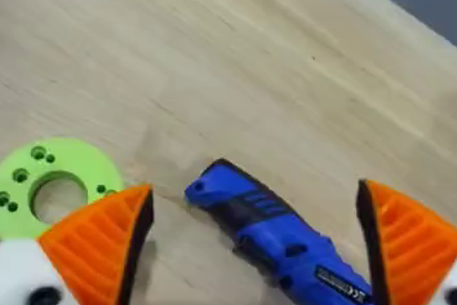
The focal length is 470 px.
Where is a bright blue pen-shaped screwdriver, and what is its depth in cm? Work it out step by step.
Pixel: (283, 259)
Edge pixels: (277, 283), (321, 235)
Apparent size = √((321 − 277)² + (283 − 235)²) = 65 px
Physical size ≈ 4.9 cm
Distance = focal length × physical size / apparent size = 470 × 4.9 / 65 = 35.4 cm
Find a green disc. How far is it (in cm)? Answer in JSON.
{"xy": [50, 188], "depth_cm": 33.6}
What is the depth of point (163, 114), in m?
0.382
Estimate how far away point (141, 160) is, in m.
0.366
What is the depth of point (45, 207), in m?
0.331
